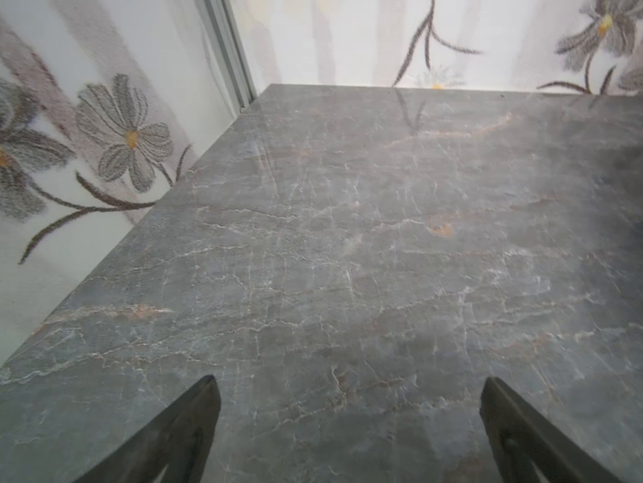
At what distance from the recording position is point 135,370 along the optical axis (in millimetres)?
184

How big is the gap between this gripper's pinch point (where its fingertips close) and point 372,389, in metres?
0.069

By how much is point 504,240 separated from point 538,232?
1.16 inches

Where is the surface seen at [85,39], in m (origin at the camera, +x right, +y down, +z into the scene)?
(-0.207, -0.168, 0.259)

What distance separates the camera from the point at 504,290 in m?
0.175

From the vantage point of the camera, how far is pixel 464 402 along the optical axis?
0.463 ft

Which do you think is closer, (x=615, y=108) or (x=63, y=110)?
(x=63, y=110)

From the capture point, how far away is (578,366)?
0.140 metres

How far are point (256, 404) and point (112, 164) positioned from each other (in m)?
0.263

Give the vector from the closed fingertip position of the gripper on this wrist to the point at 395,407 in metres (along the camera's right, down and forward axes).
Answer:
(0.032, 0.037, 0.051)

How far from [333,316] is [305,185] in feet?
0.456

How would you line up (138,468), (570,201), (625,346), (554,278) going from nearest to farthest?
(138,468) < (625,346) < (554,278) < (570,201)

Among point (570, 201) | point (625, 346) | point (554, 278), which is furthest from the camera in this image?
point (570, 201)

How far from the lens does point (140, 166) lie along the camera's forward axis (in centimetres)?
31.0

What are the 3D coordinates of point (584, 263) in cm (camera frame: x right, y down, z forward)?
(19.1, 1.5, 17.6)

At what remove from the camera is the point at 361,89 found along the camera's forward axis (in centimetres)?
40.7

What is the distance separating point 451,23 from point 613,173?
0.258m

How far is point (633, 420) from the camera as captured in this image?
0.122m

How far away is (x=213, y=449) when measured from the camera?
150 millimetres

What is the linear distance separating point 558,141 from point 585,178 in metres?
0.062

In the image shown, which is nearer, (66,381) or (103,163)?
(66,381)

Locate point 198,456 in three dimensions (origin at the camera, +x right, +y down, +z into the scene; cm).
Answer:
(-3.9, 6.4, 9.1)

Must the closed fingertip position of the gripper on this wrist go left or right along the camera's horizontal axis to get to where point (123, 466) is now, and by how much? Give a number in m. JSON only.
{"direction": "left", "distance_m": 0.054}

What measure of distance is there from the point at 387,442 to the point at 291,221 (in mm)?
169

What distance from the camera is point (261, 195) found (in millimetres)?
276

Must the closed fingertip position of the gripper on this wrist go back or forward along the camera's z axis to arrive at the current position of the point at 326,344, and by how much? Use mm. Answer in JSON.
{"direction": "forward", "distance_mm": 79}

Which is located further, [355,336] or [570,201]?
[570,201]
